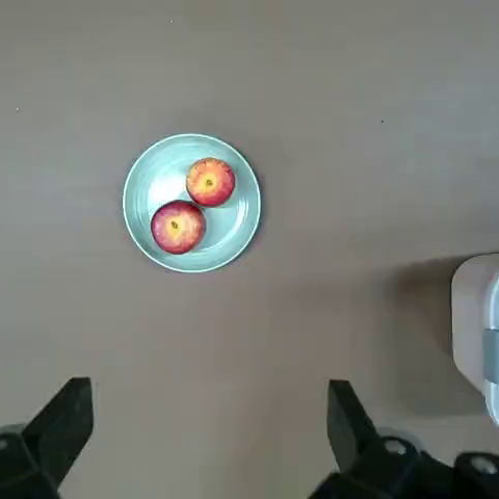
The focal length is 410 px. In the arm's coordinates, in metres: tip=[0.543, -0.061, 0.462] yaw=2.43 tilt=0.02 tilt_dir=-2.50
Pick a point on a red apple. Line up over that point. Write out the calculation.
Red apple: at (177, 222)
Going straight down, the gripper lands at: (231, 258)
Gap right in the image: about -0.072 m
Gap up in the image: about 0.053 m
Image right, in the arm's axes = (cos(yaw), sin(yaw)) = (cos(2.43), sin(2.43)) = (-0.757, 0.653)
Image up, in the arm's axes = (-sin(yaw), cos(yaw)) = (-0.653, -0.757)
Move = gap right * image right + gap up * image up = -0.072 * (-0.757, 0.653) + 0.053 * (-0.653, -0.757) = (0.020, -0.087) m
Target = tip + move = (0.543, -0.061) + (0.020, -0.087) = (0.563, -0.148) m
Length of the move = sqrt(0.020^2 + (-0.087)^2) = 0.089 m
Lined up already (within 0.02 m)? 0.089 >= 0.02, so no
